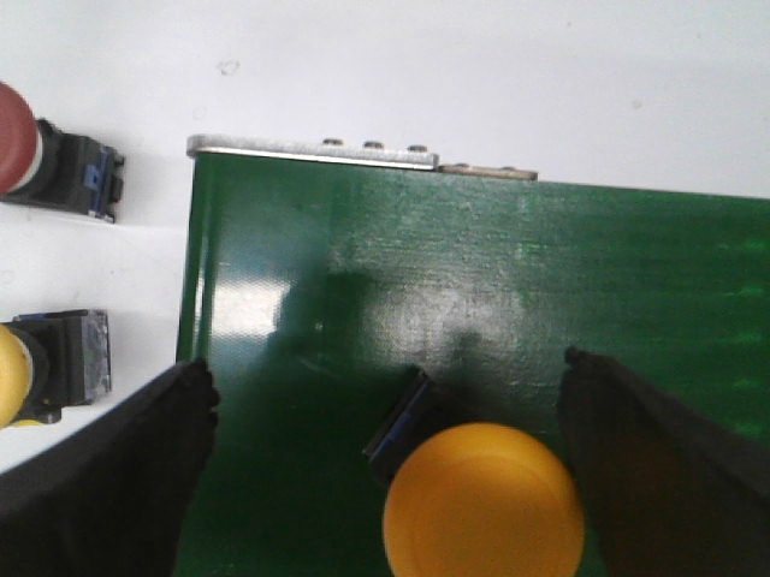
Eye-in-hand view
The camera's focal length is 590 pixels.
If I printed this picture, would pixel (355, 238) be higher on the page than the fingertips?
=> yes
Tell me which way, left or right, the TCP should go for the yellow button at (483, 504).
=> right
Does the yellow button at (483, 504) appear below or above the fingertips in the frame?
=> below
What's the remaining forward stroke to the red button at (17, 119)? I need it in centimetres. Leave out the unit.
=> 8.8
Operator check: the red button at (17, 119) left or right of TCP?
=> left
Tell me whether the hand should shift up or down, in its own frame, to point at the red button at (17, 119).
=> up
